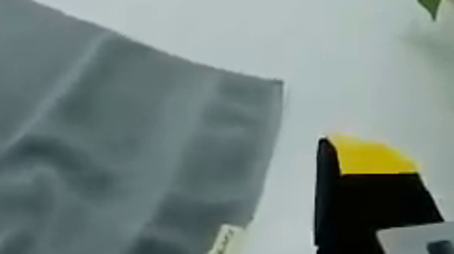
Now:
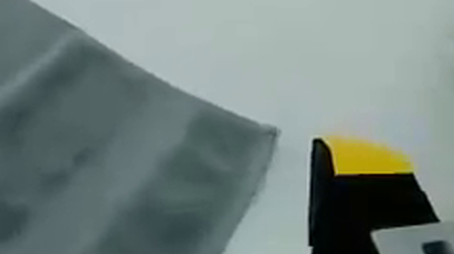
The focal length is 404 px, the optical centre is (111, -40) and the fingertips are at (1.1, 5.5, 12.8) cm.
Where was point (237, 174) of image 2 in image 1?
[262, 115]
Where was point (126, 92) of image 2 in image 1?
[162, 71]
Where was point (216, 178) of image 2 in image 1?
[248, 120]
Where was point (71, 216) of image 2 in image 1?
[149, 167]
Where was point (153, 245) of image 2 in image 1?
[217, 173]
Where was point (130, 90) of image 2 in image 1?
[164, 69]
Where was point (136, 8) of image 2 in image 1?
[148, 9]
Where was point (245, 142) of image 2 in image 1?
[261, 93]
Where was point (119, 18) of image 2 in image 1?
[136, 17]
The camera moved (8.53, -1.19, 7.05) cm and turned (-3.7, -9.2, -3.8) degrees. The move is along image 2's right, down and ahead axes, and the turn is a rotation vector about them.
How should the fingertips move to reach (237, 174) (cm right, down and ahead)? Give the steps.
Same point in image 1: (262, 115)
Lens distortion: significant, but it mostly cancels in the depth
Without the rotation = (262, 115) rotated by (3.7, 9.2, 3.8) degrees = (326, 108)
Parallax in x = 326 - 237 = 89 px
Pixels from centre = 326 - 111 = 215 px
Depth = (focal length × move right - pixels from centre × move ahead) / parallax = (404 × 8.53 - 215 × 7.05) / 89 = (3446.12 - 1515.75) / 89 = 1930.37 / 89 = 21.7 cm
Right of the camera ≈ 7.8 cm
Down from the camera ≈ 13.3 cm
From the fingertips = (right, down, depth) - fingertips = (7.8, 13.3, 21.7) - (1.1, 5.5, 12.8) = (6.7, 7.8, 8.9) cm
If I closed now, would that point be between the fingertips? no
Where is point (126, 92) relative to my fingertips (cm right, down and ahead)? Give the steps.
Same point in image 1: (162, 71)
Lens distortion: small
Without the rotation = (162, 71) rotated by (3.7, 9.2, 3.8) degrees = (222, 52)
Parallax in x = 222 - 126 = 96 px
Pixels from centre = 222 - 111 = 111 px
Depth = (focal length × move right - pixels from centre × move ahead) / parallax = (404 × 8.53 - 111 × 7.05) / 96 = (3446.12 - 782.55) / 96 = 2663.57 / 96 = 27.7 cm
Right of the camera ≈ 1.1 cm
Down from the camera ≈ 9.5 cm
From the fingertips = (right, down, depth) - fingertips = (1.1, 9.5, 27.7) - (1.1, 5.5, 12.8) = (0.0, 4.0, 14.9) cm
If I closed now, would that point be between the fingertips? no
